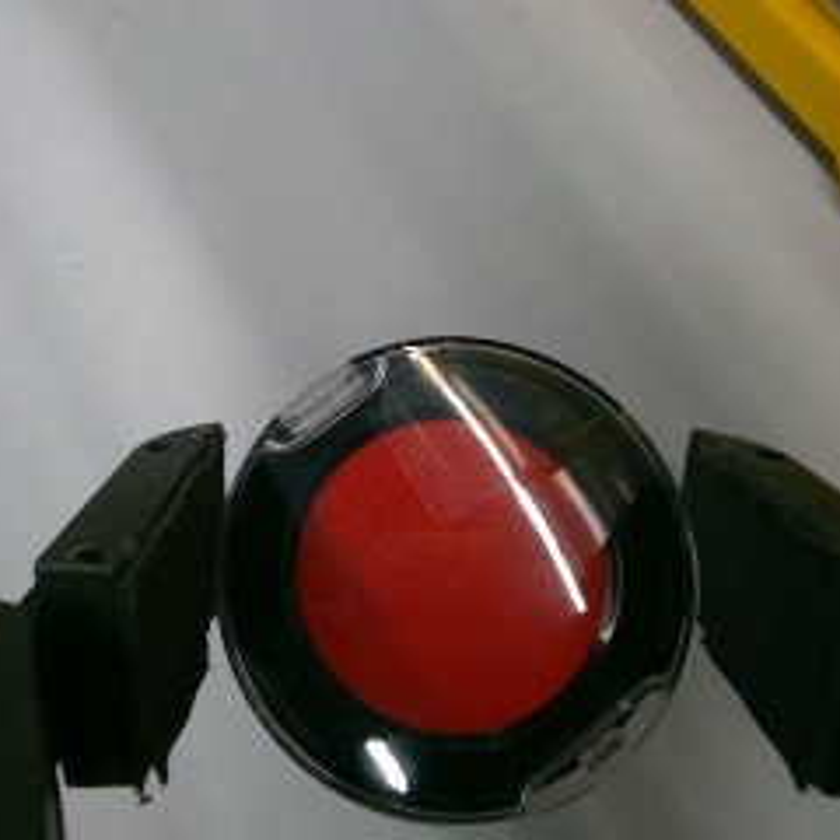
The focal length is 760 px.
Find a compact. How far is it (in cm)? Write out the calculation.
Pixel: (456, 572)
Edges: (218, 581), (694, 581)
Size in pixels = 694 - 218 = 476 px
Real size ≈ 5.1 cm
Distance from the camera = focal length × real size / size in pixels = 760 × 5.1 / 476 = 8.1 cm
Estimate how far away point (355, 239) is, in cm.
17.3
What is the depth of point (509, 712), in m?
0.079
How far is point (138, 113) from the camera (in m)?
0.186
